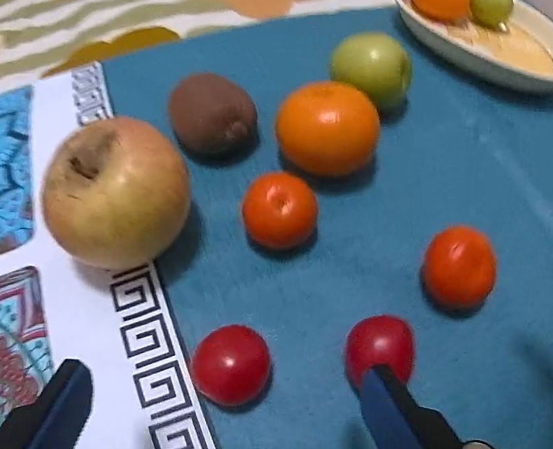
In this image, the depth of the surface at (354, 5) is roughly 76 centimeters.
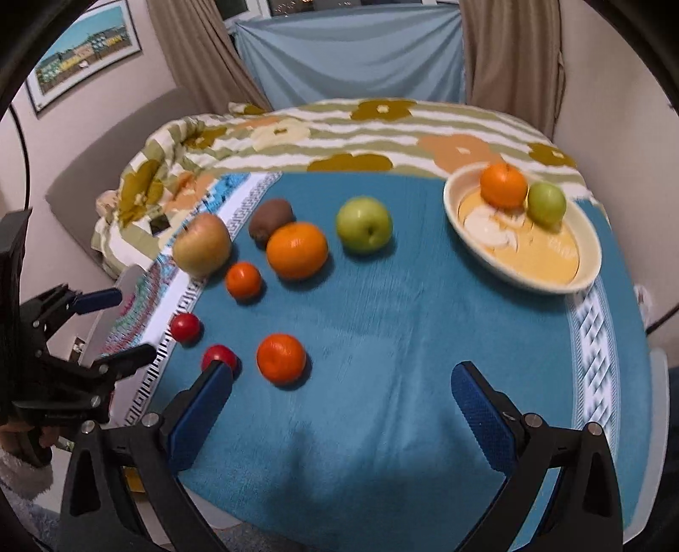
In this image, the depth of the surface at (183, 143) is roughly 90 centimeters.
